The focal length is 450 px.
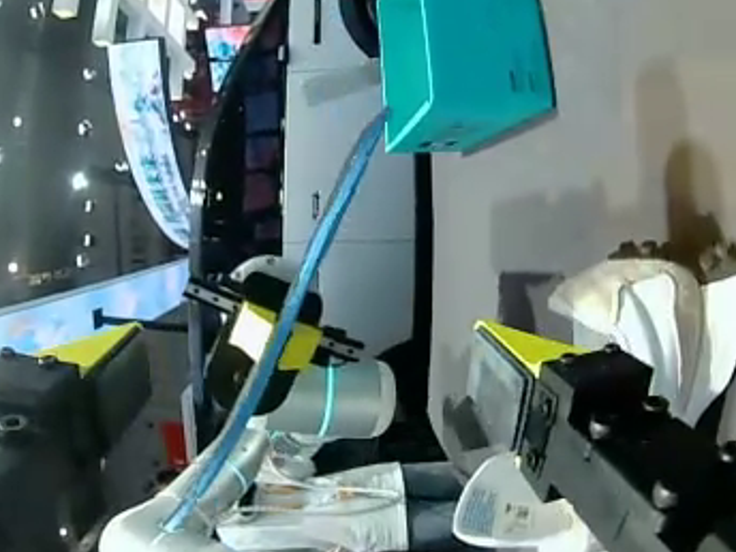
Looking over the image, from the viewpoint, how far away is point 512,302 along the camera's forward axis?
0.599m

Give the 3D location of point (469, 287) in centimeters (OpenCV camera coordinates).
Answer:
(18.0, 2.5, 79.8)

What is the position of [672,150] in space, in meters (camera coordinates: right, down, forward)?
(0.220, -0.072, 0.262)

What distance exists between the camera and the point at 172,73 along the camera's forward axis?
622.1cm

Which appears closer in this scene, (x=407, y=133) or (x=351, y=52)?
(x=407, y=133)

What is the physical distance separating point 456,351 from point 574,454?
840 mm

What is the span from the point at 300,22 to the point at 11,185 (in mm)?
4769

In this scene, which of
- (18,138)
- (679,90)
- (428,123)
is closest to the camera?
(679,90)

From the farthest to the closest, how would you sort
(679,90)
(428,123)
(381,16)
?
(381,16) > (428,123) > (679,90)

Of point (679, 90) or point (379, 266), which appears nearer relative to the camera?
point (679, 90)

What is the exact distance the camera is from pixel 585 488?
0.227ft

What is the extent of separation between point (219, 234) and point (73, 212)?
14.910 feet

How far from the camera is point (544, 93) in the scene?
0.424m

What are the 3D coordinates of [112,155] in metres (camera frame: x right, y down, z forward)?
(-4.117, -1.810, 6.299)

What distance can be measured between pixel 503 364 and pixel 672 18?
11.32 inches

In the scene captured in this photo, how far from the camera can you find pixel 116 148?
6381 millimetres

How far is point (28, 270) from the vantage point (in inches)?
198.92

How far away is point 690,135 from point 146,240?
781.8 cm

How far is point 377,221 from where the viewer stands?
2.760m

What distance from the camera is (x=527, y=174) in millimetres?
525

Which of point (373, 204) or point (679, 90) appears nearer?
point (679, 90)

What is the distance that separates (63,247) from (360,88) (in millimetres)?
5479

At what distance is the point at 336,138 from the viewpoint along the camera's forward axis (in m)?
2.659
